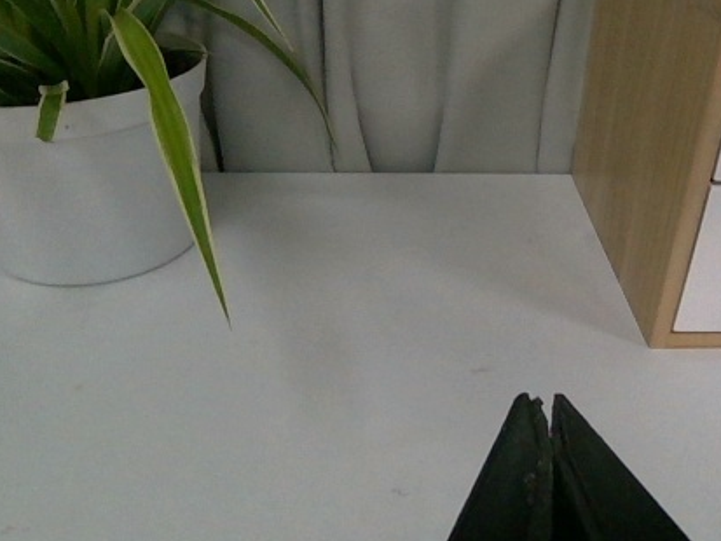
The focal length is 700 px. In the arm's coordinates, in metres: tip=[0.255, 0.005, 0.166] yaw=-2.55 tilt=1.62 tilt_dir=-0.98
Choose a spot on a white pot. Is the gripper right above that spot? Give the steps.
White pot: pixel (77, 206)
Where the gripper would land: below the picture
Offset right in the picture ≈ -0.247 m
Offset up in the picture ≈ 0.323 m
Picture right, in the arm's axes = (cos(yaw), sin(yaw)) = (cos(-2.55), sin(-2.55)) = (-0.830, -0.558)
Picture up, in the arm's axes = (-sin(yaw), cos(yaw)) = (0.558, -0.830)
Move = offset right · picture right + offset up · picture up = -0.247 · (-0.830, -0.558) + 0.323 · (0.558, -0.830) = (0.385, -0.130) m
New position = tip + move = (0.255, 0.005) + (0.385, -0.130) = (0.640, -0.125) m
Length of the move = √(0.385² + (-0.130)²) = 0.406 m
Lined up (within 0.02 m)? 0.406 ≥ 0.02, so no
